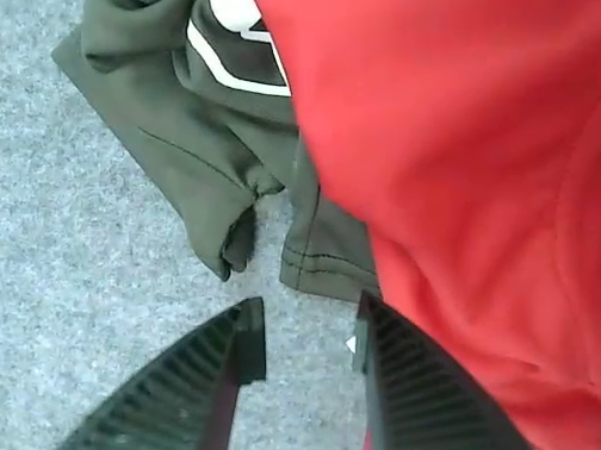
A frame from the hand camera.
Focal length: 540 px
Q1. distance camera the point at (326, 447)
Options: 0.240 m | 0.113 m
A1. 0.240 m

Q2. In this image, is the point at (536, 14) over 0.07 m away from the camera?
Options: No | Yes
A2. Yes

Q3. Tell me the distance between the camera and the point at (442, 112).
Options: 0.149 m | 0.273 m | 0.499 m | 0.082 m
A3. 0.149 m

Q4. what is the distance from camera to the point at (24, 292) minus the distance to the point at (395, 277)
Options: 0.015 m | 0.064 m | 0.131 m | 0.031 m
A4. 0.064 m

Q5. what is distance of the point at (555, 273) to the camera
Options: 0.229 m | 0.117 m | 0.164 m | 0.083 m
A5. 0.164 m

